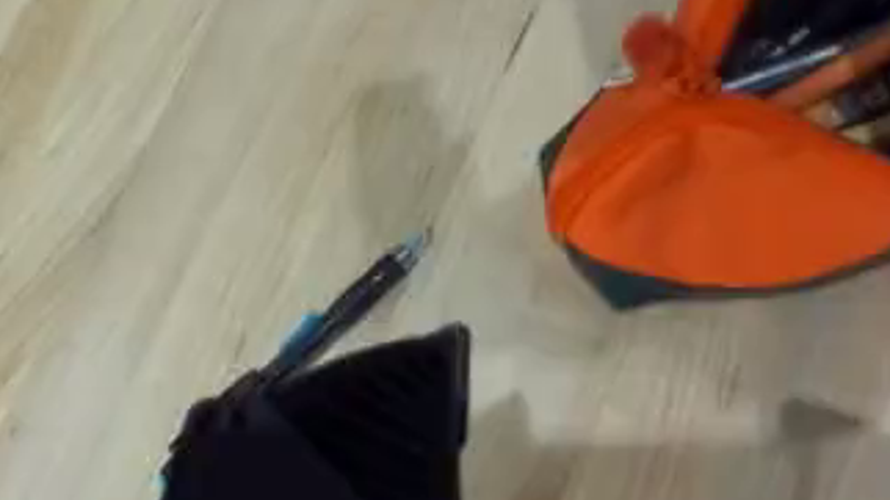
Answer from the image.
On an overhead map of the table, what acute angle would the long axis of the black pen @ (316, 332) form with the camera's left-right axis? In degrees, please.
39
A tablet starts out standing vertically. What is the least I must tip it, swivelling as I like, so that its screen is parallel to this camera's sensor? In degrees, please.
70
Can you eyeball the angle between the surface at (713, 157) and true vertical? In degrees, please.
24
